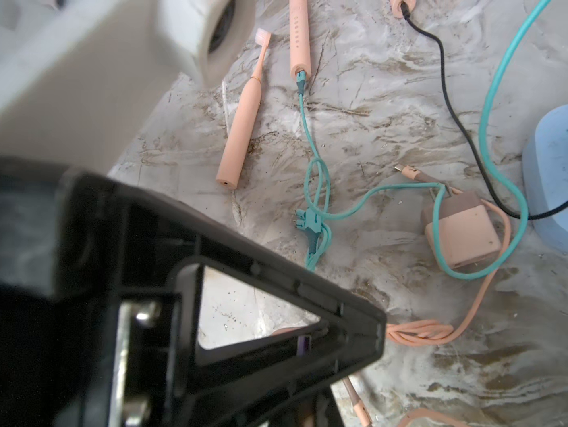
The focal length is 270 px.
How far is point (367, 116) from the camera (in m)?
0.28
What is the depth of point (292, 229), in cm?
27.5
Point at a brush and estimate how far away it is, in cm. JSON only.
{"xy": [235, 152], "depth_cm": 30.8}
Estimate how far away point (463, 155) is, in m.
0.24
